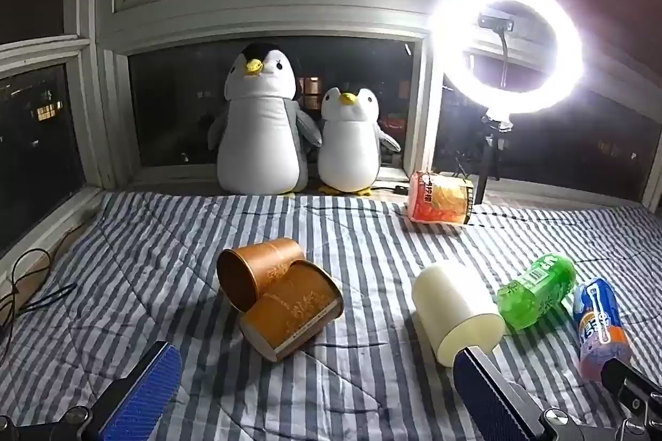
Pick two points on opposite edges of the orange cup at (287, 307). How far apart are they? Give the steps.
Real size ≈ 6.2 cm
Endpoints: (268, 288), (314, 334)
Apparent size = √((314 - 268)² + (334 - 288)²) = 65 px
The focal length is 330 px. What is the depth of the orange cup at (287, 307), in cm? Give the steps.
Distance from the camera = focal length × real size / apparent size = 330 × 6.2 / 65 = 31.5 cm
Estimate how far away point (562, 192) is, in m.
0.694
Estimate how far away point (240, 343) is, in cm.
32.2
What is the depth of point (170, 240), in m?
0.474
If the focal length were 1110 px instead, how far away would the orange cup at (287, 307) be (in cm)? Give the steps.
Distance from the camera = focal length × real size / apparent size = 1110 × 6.2 / 65 = 105.9 cm
